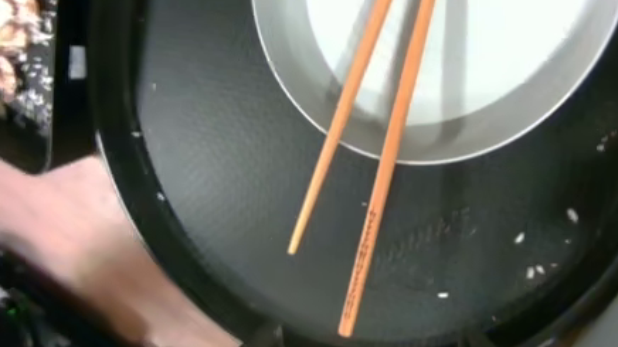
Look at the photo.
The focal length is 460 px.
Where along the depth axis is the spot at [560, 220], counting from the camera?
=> Somewhere near 22.0cm.
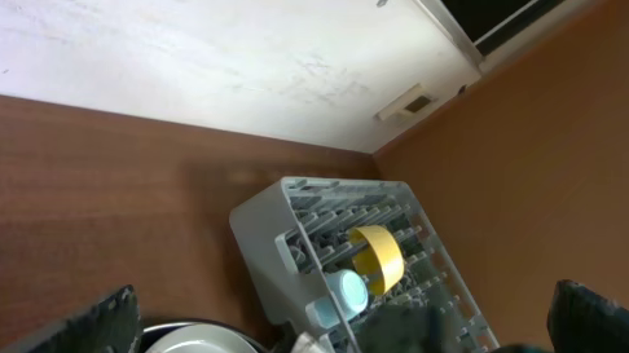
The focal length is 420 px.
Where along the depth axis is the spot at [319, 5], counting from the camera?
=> Somewhere near 53.7cm.
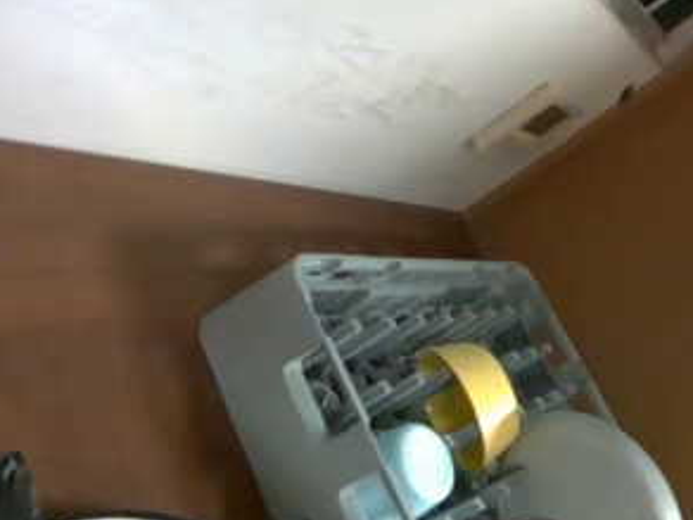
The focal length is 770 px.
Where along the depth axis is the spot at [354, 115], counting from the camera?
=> Somewhere near 76.3cm.
